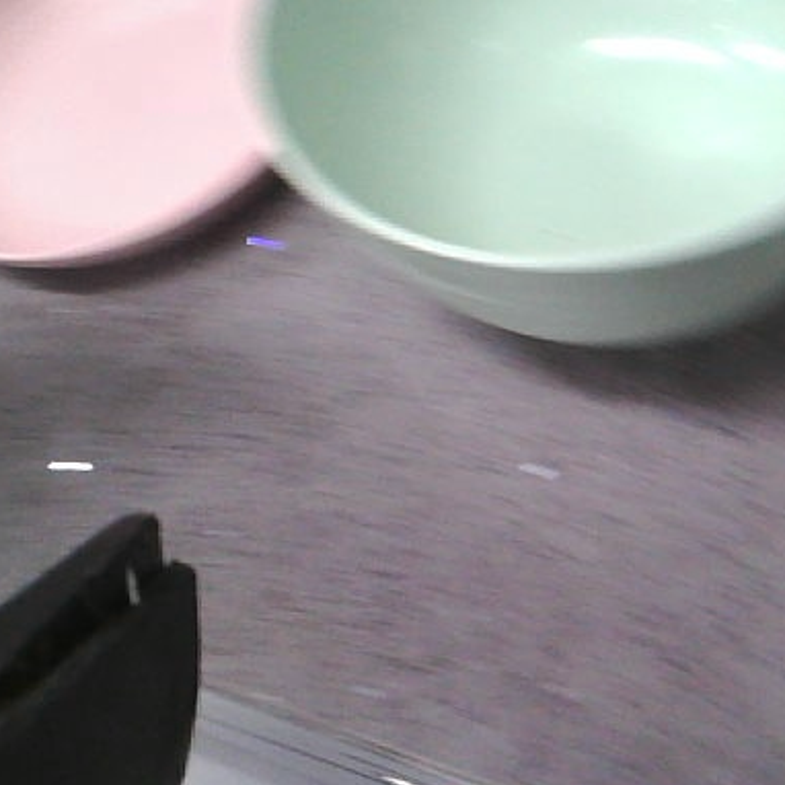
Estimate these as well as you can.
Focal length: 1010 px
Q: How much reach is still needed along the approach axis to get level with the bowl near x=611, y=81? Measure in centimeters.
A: 27.2 cm
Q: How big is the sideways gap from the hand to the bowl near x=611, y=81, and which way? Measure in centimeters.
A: 3.6 cm to the right
